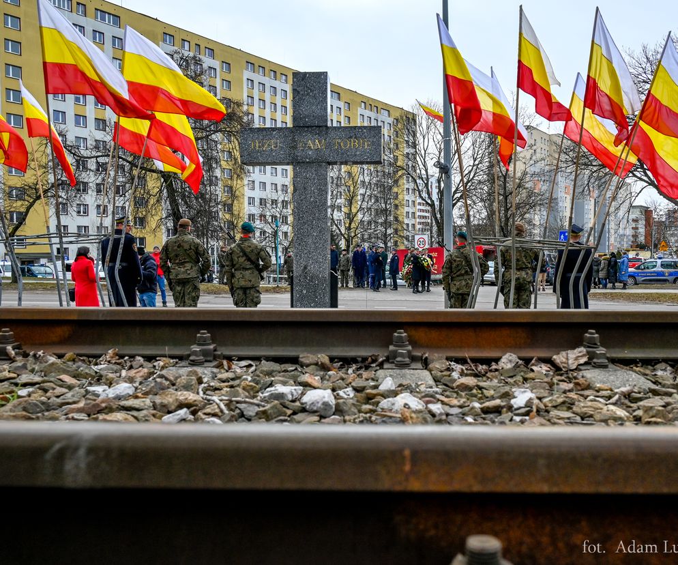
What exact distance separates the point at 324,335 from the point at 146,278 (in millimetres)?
9439

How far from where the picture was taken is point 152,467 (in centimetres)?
169

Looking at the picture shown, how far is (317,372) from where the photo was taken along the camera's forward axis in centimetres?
446

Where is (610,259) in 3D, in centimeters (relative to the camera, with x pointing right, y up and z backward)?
(1548, 131, -3319)

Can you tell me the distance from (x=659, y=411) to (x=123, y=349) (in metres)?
4.04

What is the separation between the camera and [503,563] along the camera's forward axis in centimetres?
142

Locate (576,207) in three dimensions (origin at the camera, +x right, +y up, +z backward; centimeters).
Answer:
(1837, 582, -4491)

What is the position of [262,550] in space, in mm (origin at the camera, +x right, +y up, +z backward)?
(-229, -805, -1747)

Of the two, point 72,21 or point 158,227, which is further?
point 72,21

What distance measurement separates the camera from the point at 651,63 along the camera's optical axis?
91.4 ft

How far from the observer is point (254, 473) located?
1685mm

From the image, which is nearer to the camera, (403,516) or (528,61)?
(403,516)

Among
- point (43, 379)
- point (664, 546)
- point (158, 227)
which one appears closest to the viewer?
point (664, 546)

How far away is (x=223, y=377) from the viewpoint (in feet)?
13.8

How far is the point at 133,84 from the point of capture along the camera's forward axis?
293 inches

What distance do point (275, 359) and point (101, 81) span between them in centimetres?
420

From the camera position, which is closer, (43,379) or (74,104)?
(43,379)

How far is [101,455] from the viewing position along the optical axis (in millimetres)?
1685

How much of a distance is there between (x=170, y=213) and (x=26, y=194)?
982 cm

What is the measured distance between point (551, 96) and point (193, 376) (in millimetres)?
5950

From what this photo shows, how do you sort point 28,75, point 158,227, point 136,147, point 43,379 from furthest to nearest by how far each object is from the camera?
1. point 28,75
2. point 158,227
3. point 136,147
4. point 43,379

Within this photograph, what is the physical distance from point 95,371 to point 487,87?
5.84 m

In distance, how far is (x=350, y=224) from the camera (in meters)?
57.9
